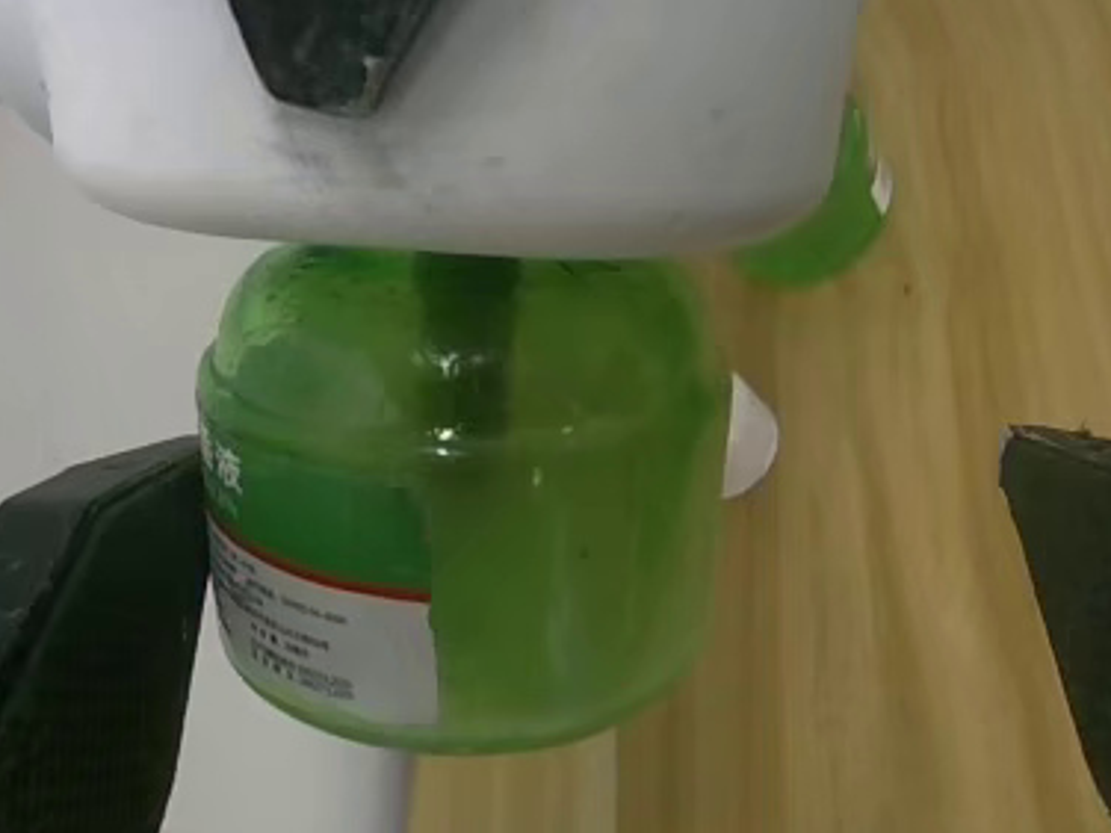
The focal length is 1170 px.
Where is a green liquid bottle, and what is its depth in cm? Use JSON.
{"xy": [459, 488], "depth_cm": 8.6}
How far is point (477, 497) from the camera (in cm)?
8.7
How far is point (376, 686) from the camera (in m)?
0.09
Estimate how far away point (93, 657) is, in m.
0.07
